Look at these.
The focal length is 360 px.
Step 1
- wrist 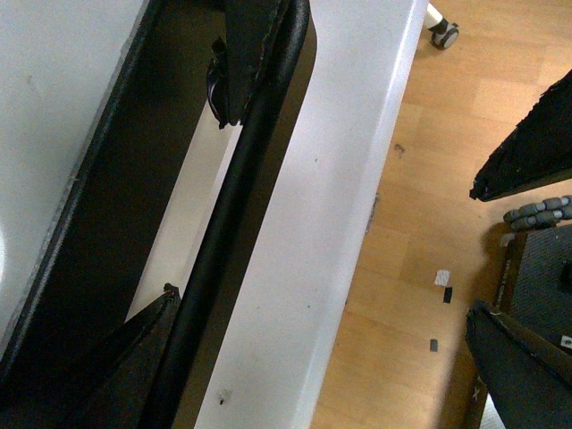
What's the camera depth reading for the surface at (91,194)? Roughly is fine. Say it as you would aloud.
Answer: nine centimetres
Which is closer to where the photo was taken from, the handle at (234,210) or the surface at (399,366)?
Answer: the handle at (234,210)
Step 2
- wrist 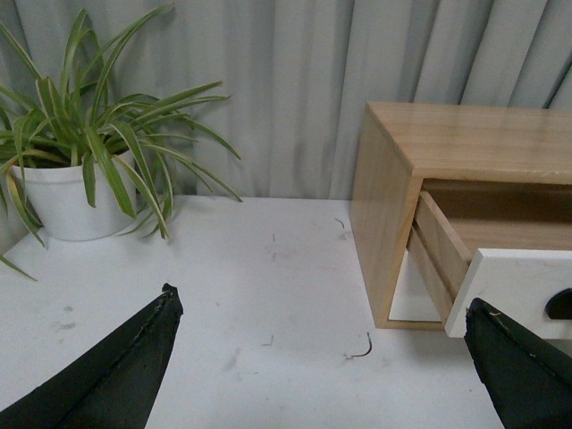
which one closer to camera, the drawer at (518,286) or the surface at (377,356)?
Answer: the drawer at (518,286)
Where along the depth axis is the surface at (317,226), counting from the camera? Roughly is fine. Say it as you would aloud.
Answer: sixty-three centimetres
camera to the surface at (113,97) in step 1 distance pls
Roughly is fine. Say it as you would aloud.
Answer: nine centimetres
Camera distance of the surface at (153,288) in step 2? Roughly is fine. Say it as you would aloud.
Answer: forty-eight centimetres
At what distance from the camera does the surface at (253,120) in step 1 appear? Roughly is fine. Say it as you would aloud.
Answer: eight centimetres
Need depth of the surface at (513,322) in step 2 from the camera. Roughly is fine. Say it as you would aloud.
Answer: nine centimetres
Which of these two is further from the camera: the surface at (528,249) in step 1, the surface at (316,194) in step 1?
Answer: the surface at (528,249) in step 1
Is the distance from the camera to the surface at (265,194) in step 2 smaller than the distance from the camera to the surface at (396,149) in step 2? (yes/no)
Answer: no
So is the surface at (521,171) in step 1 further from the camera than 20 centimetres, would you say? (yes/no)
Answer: no
